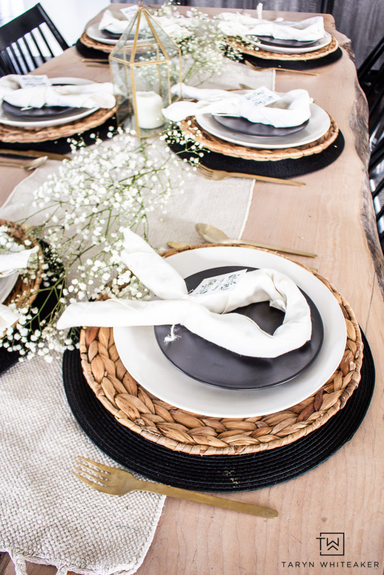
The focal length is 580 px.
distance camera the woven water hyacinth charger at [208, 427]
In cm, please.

I'd estimate 65 cm.

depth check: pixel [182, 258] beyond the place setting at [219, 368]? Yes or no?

yes

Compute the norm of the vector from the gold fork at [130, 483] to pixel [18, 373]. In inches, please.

Around 9 in.

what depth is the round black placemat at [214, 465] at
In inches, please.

It's about 25 in away.

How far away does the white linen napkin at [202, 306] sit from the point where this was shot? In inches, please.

It's roughly 27 in from the lens.

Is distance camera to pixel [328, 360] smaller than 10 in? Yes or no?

no

